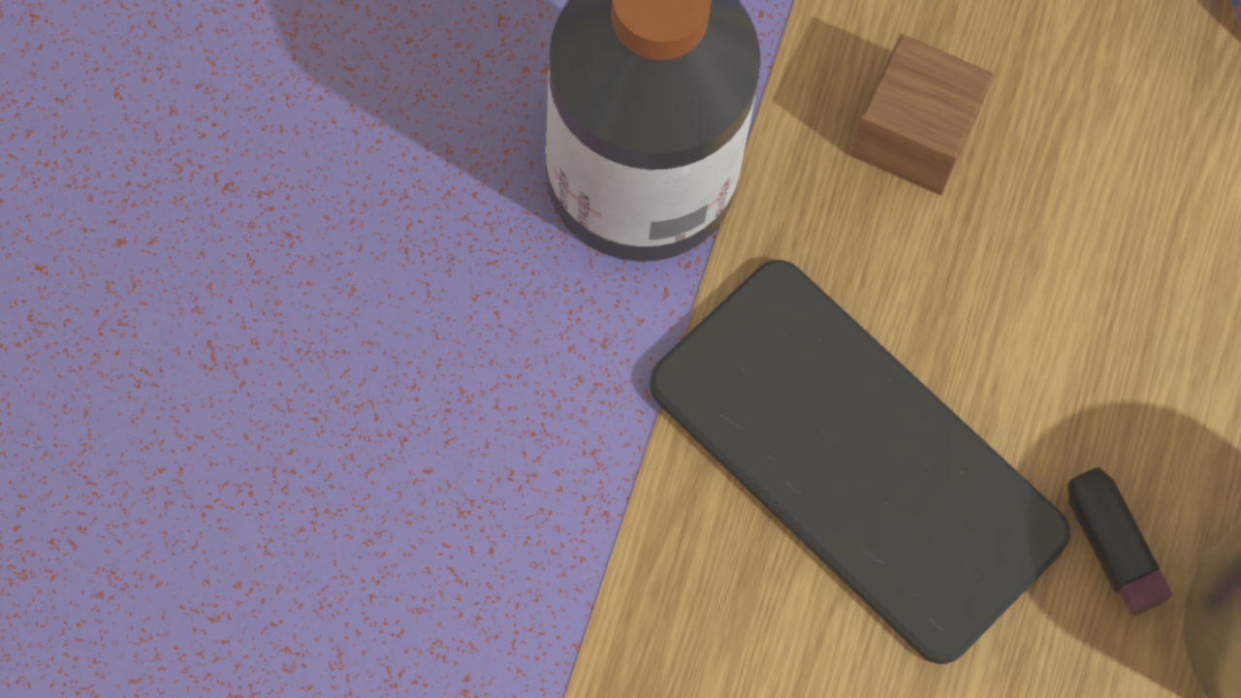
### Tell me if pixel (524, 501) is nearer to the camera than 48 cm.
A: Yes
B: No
B

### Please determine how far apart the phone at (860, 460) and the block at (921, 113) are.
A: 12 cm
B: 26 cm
A

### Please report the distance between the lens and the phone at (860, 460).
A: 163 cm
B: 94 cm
B

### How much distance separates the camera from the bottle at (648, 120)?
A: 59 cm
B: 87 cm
B

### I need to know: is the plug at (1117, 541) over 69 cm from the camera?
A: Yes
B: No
A

